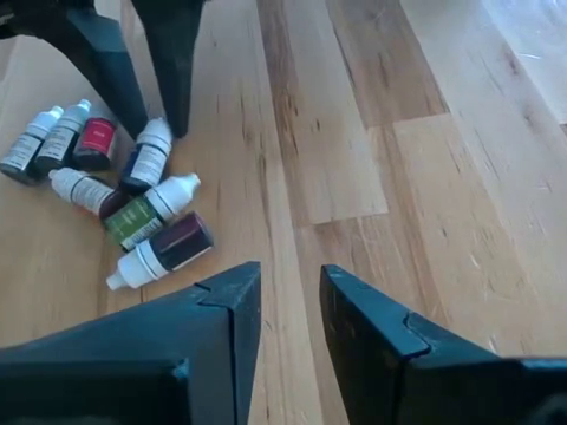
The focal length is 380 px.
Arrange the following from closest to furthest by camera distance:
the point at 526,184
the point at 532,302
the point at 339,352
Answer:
the point at 339,352, the point at 532,302, the point at 526,184

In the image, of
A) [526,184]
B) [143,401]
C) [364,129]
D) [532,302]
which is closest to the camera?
[143,401]

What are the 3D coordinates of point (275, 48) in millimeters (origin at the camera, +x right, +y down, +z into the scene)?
(-5, -101, 237)

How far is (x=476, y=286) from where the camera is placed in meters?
0.158

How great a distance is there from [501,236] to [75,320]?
0.626ft

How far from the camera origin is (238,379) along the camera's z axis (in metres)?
0.065

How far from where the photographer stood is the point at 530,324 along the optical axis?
149 millimetres

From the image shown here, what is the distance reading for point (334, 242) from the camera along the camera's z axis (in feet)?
0.567

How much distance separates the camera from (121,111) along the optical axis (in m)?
0.194

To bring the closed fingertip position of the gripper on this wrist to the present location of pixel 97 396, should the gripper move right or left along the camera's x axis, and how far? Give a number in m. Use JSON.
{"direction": "left", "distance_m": 0.021}

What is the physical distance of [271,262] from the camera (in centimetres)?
17.1

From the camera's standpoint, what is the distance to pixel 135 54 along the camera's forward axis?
0.822 ft

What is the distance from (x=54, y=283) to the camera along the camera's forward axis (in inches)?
7.00

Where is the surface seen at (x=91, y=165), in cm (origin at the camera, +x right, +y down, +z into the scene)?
(-10.3, -2.5, 19.9)

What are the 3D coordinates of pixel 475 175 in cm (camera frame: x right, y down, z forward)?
(8.8, -1.7, 18.1)

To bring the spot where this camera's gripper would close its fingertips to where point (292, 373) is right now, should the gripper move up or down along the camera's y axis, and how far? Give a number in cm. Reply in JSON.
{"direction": "down", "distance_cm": 4.4}

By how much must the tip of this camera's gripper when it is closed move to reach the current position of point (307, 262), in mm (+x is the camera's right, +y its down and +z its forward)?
(7, 3, 60)

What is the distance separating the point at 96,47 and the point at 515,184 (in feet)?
0.678

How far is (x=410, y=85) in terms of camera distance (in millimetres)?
211

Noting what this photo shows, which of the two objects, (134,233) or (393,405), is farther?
(134,233)

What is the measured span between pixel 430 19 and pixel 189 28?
0.471 feet

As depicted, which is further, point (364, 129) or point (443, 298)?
point (364, 129)

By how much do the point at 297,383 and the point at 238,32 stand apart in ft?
0.698

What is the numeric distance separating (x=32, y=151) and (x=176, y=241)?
106 millimetres

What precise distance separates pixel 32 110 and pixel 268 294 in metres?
0.200

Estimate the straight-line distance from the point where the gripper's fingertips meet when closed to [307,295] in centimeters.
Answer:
5.6

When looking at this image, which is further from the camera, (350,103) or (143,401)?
(350,103)
